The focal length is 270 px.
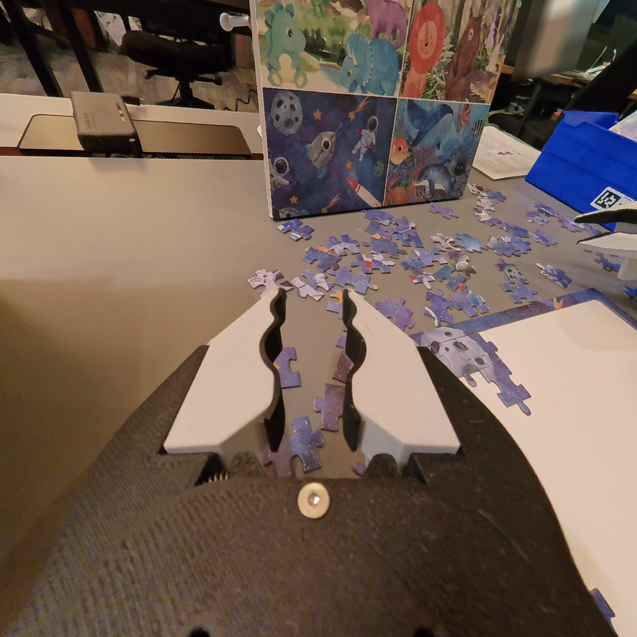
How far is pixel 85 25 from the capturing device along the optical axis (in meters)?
2.44

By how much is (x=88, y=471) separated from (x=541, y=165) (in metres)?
0.70

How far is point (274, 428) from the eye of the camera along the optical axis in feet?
0.23

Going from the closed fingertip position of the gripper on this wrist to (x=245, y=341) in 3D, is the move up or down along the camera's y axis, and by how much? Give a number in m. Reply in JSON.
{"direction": "down", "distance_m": 0.023}

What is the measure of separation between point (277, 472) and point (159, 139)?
43.5cm

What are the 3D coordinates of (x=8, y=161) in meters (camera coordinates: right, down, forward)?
(-0.319, -0.161, 0.275)

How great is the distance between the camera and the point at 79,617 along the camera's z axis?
38mm

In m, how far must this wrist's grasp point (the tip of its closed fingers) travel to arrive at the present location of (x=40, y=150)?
0.39

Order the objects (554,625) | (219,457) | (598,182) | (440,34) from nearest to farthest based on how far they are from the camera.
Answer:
(554,625), (219,457), (440,34), (598,182)

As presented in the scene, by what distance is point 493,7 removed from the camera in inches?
11.04

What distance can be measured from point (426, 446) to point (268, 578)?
0.136ft

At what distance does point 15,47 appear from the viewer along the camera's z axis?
7.502 ft

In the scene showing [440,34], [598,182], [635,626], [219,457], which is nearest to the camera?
[219,457]

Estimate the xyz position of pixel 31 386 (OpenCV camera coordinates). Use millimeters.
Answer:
(-168, 40, 156)

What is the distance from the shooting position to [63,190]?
264 millimetres

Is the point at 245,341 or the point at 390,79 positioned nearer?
the point at 245,341

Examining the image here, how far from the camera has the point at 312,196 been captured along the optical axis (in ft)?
0.97

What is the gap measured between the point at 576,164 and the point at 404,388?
0.59 m

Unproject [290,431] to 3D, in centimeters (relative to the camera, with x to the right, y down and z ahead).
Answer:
(-1.8, 7.0, 16.6)

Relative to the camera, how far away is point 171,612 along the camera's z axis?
0.04 meters

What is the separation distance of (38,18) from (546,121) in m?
4.63

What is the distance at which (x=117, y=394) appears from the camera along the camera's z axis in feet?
0.53

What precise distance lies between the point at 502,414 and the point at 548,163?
1.646 feet

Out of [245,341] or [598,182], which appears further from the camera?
[598,182]

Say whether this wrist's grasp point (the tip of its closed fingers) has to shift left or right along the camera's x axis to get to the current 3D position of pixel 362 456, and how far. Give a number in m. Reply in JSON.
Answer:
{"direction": "right", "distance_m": 0.027}

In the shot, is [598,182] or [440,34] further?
[598,182]

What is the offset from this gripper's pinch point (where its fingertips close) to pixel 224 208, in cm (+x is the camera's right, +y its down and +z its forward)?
(-10.2, -10.5, 13.9)
